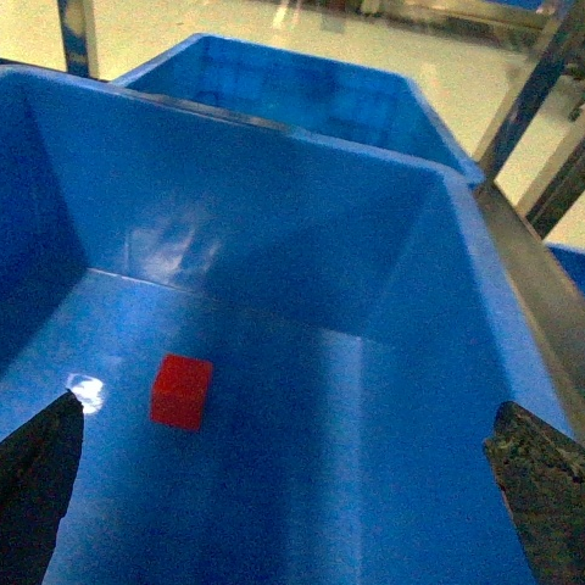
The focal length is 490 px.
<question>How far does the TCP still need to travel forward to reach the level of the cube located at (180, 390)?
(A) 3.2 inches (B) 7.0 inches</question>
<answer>(B) 7.0 inches</answer>
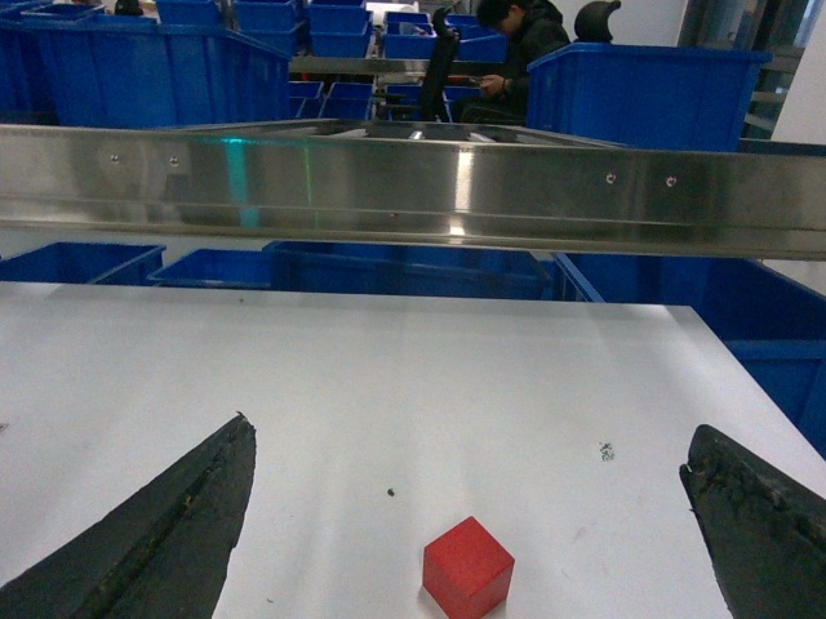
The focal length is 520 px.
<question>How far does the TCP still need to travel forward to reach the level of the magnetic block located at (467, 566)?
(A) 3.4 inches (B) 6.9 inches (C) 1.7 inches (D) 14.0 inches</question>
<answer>(A) 3.4 inches</answer>
